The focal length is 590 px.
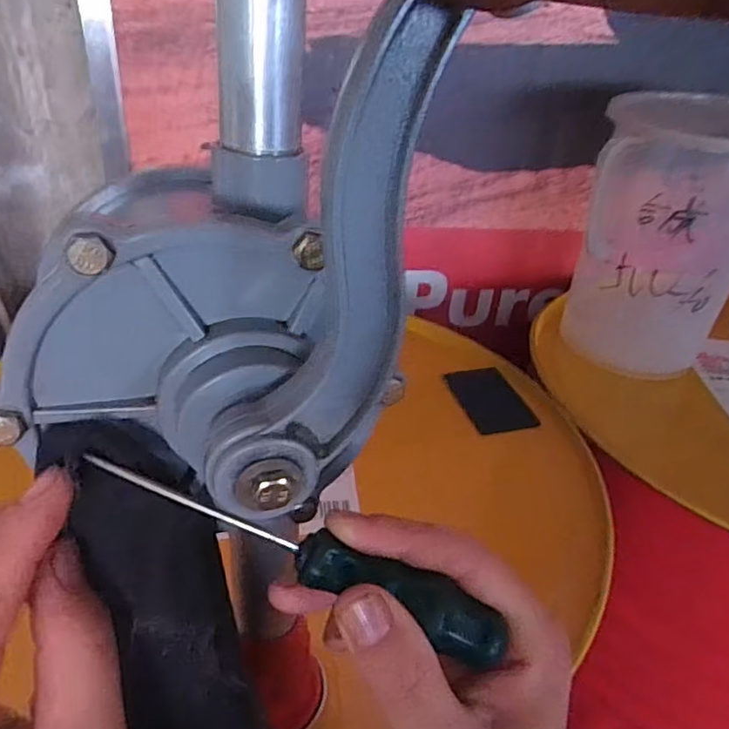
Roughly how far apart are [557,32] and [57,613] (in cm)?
76.1

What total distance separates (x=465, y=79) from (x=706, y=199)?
0.321 meters

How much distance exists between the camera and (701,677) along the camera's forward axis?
545 mm

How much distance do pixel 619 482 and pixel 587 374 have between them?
251 mm

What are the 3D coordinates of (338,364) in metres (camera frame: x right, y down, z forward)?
(-0.007, 0.000, 0.155)

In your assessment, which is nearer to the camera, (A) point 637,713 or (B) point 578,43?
(A) point 637,713

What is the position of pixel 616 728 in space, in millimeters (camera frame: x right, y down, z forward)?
(283, 409, 642)

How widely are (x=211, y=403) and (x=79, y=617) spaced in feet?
0.240

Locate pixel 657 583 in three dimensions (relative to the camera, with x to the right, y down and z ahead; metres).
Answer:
(0.266, 0.200, 0.523)

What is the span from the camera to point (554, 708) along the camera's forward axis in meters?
0.180

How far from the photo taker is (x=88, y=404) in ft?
0.579

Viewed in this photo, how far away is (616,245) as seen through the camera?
61.7 centimetres

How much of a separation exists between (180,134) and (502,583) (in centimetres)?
65.2

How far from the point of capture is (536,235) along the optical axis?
2.694 feet

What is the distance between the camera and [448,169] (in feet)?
2.524

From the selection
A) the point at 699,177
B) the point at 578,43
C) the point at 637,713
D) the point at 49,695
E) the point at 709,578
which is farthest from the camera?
the point at 578,43

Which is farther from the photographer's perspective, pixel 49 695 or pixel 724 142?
pixel 724 142

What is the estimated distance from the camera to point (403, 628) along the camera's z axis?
162 millimetres

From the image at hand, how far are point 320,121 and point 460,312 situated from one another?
325 millimetres

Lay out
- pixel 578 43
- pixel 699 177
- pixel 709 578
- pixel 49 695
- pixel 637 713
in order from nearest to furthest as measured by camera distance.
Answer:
1. pixel 49 695
2. pixel 709 578
3. pixel 699 177
4. pixel 637 713
5. pixel 578 43

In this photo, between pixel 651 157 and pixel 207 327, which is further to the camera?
pixel 651 157

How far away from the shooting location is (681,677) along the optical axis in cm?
55.7

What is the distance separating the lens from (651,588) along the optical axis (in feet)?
1.734
